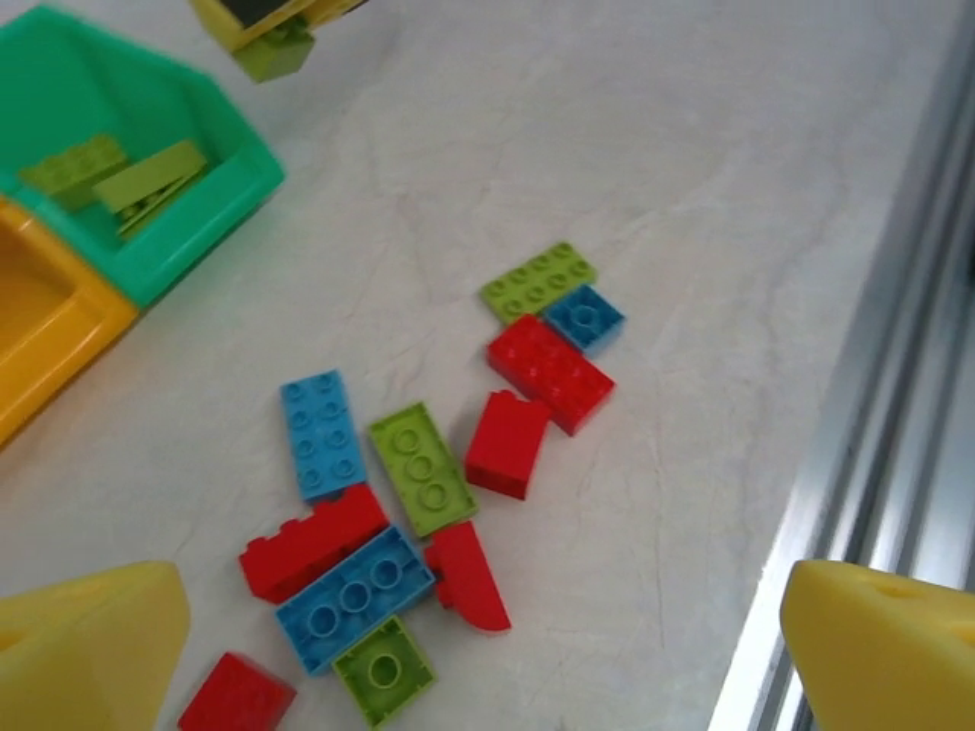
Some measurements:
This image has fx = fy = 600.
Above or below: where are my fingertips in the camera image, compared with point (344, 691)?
Above.
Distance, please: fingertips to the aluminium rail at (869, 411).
Around 12.2 in.
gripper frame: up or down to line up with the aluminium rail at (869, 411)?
Down.
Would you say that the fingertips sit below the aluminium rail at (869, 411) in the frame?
Yes.
